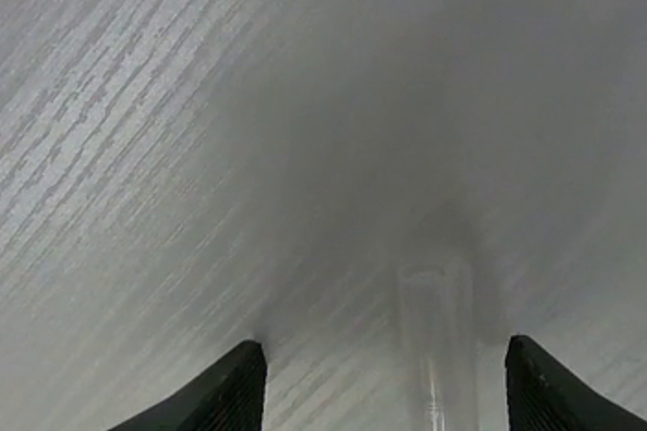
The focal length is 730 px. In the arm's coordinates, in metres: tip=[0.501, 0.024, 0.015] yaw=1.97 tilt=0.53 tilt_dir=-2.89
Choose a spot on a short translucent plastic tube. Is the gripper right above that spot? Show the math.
Short translucent plastic tube: pixel (437, 330)
Spot straight below the gripper: (379, 343)
Gap right in the image ≈ 0.012 m
Gap up in the image ≈ 0.003 m
Image right, in the arm's axes = (cos(yaw), sin(yaw)) = (cos(1.97), sin(1.97)) = (-0.389, 0.921)
Image up, in the arm's axes = (-sin(yaw), cos(yaw)) = (-0.921, -0.389)
Move = gap right × image right + gap up × image up = 0.012 × (-0.389, 0.921) + 0.003 × (-0.921, -0.389) = (-0.007, 0.010) m
Goal = tip + move = (0.501, 0.024) + (-0.007, 0.010) = (0.494, 0.034) m
Length of the move = √((-0.007)² + 0.010²) = 0.012 m
Lined up (within 0.02 m)? 0.012 < 0.02, so yes
